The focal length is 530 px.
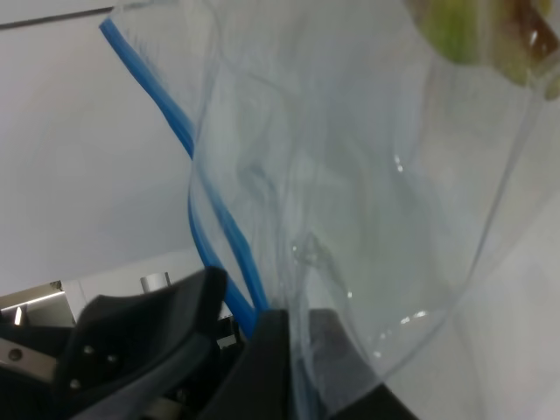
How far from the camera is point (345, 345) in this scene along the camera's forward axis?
0.098 m

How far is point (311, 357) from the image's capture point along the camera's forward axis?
94mm

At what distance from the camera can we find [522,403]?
23.5cm

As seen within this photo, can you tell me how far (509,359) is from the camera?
0.781ft

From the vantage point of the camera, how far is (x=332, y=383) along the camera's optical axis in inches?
3.39

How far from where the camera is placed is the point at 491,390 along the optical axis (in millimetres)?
254

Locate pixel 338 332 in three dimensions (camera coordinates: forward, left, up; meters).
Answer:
(0.103, -0.011, -0.023)

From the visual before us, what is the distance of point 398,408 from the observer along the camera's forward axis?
3.14 inches

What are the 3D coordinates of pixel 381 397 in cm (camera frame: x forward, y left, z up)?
(8.2, -1.5, -2.9)

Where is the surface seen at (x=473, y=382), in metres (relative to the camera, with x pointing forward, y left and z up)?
(0.263, -0.094, -0.084)

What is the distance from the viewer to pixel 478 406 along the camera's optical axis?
0.859 feet

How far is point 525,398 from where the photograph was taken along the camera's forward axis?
0.763 feet
